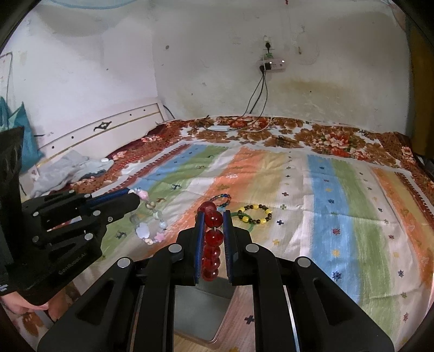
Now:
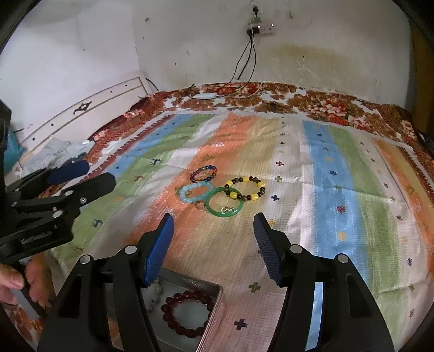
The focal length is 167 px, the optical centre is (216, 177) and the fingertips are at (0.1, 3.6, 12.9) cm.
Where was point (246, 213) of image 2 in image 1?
[255, 234]
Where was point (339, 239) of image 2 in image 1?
[333, 255]
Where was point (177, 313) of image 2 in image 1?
[195, 311]
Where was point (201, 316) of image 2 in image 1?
[216, 313]
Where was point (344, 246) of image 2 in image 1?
[338, 261]
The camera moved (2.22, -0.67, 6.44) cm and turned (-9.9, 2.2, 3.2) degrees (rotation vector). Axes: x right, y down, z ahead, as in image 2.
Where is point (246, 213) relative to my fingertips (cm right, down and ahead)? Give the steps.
Same point in image 1: (255, 234)
Lens distortion: too large to triangulate
Estimated depth ≈ 29.1 cm
Right of the camera ≈ 5.4 cm
Down from the camera ≈ 6.5 cm
From the fingertips = (right, down, depth) - fingertips = (5.4, 6.5, 29.1) - (0.1, 3.6, 12.9) = (5.3, 2.9, 16.2) cm
Between the fingers? no
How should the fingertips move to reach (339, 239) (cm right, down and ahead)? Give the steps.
Same point in image 1: (333, 255)
Lens distortion: too large to triangulate
Estimated depth ≈ 21.3 cm
Right of the camera ≈ 21.1 cm
Down from the camera ≈ 10.6 cm
From the fingertips = (right, down, depth) - fingertips = (21.1, 10.6, 21.3) - (0.1, 3.6, 12.9) = (21.0, 7.0, 8.4) cm
Between the fingers? no
